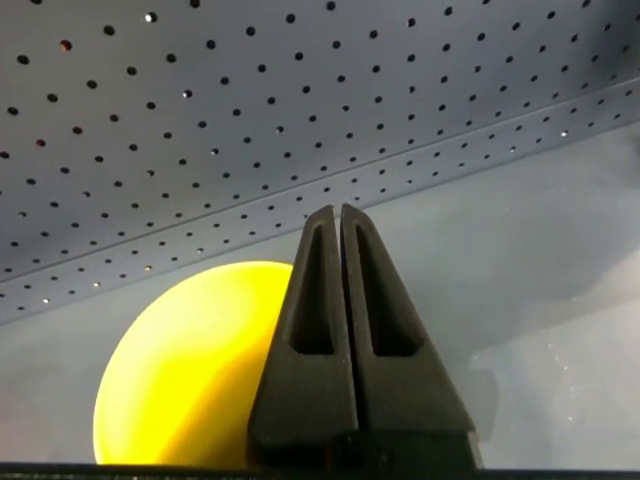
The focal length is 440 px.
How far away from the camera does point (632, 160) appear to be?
1.347 feet

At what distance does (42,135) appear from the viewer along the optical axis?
291 mm

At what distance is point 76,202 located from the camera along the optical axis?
334 mm

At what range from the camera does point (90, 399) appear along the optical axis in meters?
0.339

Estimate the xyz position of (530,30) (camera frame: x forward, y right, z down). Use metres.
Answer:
(0.335, 0.159, -0.160)

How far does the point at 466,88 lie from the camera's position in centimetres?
35.6

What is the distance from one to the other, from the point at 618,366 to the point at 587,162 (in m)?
0.205

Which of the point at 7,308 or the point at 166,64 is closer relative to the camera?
the point at 166,64

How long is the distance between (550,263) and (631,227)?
78 millimetres

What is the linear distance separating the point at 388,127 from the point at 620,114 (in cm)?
23.7

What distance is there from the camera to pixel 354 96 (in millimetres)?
335

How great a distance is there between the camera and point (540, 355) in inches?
12.18

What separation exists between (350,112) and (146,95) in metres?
0.152

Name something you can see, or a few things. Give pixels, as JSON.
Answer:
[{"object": "yellow can lid", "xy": [182, 367]}]

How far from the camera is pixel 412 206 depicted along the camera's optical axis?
413 mm

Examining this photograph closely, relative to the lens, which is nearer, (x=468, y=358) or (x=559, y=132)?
(x=468, y=358)

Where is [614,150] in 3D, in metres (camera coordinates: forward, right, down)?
(0.422, 0.278, -0.085)

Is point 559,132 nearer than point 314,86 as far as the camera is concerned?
No
